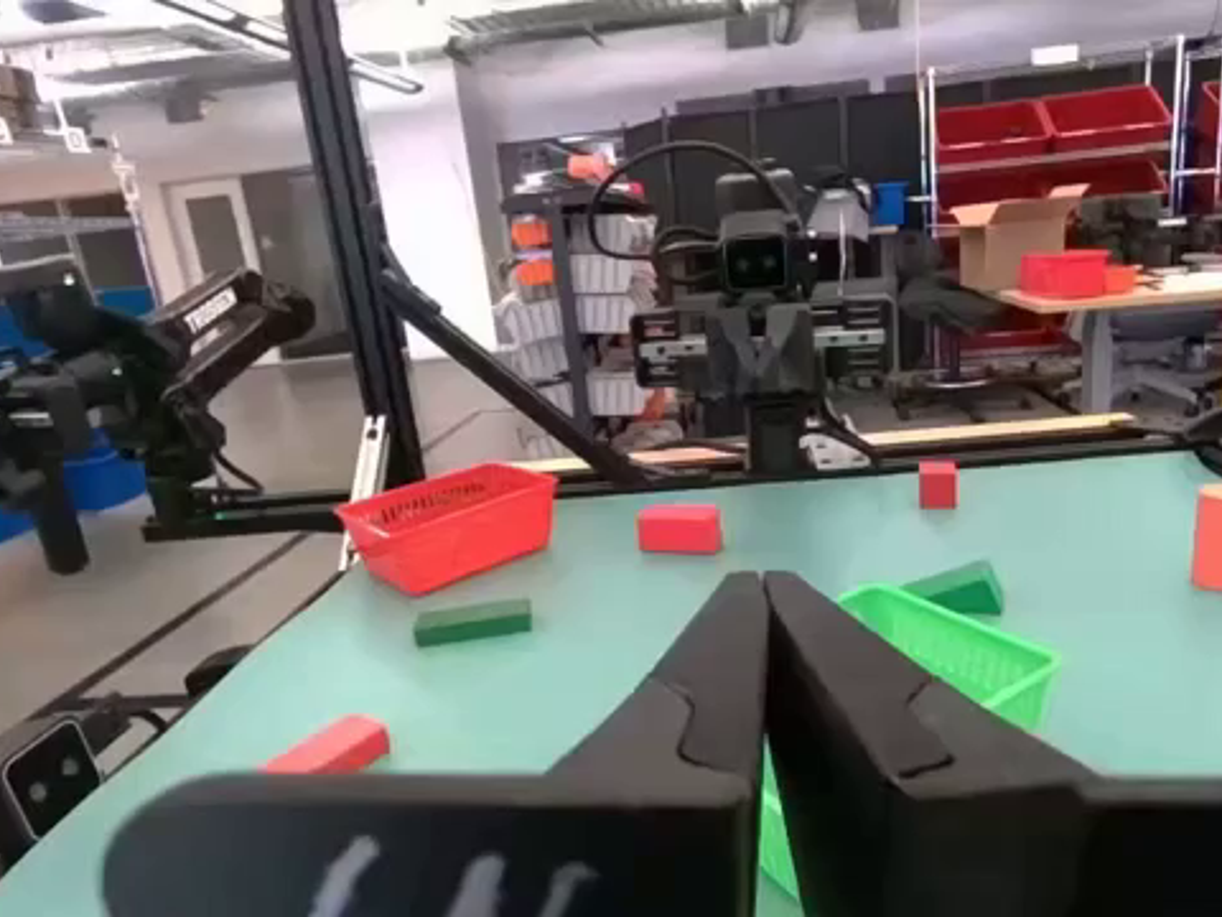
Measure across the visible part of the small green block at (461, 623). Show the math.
Real span ≈ 7.3 cm
Edge pixels: (416, 631), (529, 612)
Span in the image = √((529 - 416)² + (631 - 612)²) = 115 px
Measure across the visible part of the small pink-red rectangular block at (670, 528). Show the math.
Real span ≈ 6.4 cm
Edge pixels: (637, 528), (719, 528)
Span in the image = 719 - 637 = 82 px
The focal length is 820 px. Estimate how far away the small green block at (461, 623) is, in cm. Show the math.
Depth = focal length · real span / span in the image = 820 · 7.3 / 115 = 52.1 cm
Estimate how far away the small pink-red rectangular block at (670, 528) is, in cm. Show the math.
Depth = focal length · real span / span in the image = 820 · 6.4 / 82 = 64.0 cm
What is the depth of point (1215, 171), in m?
3.392
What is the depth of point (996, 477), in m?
0.692
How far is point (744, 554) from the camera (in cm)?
60.9
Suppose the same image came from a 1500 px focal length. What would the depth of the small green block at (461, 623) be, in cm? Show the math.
Depth = focal length · real span / span in the image = 1500 · 7.3 / 115 = 95.2 cm
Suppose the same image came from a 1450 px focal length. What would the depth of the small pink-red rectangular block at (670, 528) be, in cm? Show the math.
Depth = focal length · real span / span in the image = 1450 · 6.4 / 82 = 113.2 cm
